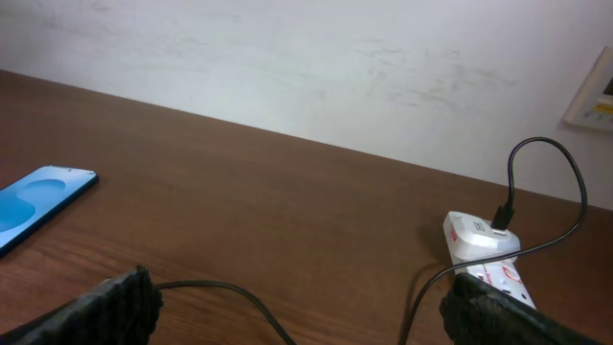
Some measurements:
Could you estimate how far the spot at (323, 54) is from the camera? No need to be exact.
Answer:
The camera is 56 cm from the spot at (323, 54).
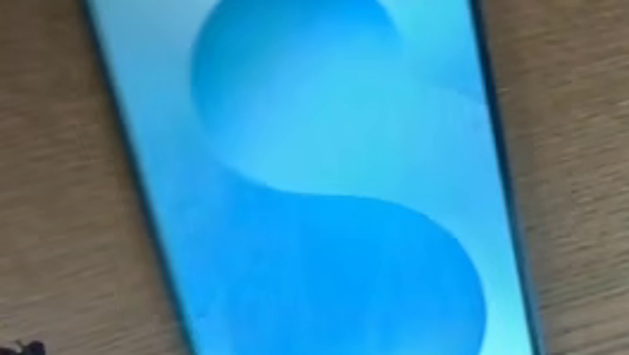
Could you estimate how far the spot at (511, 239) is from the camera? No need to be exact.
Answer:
The camera is 16 cm from the spot at (511, 239).
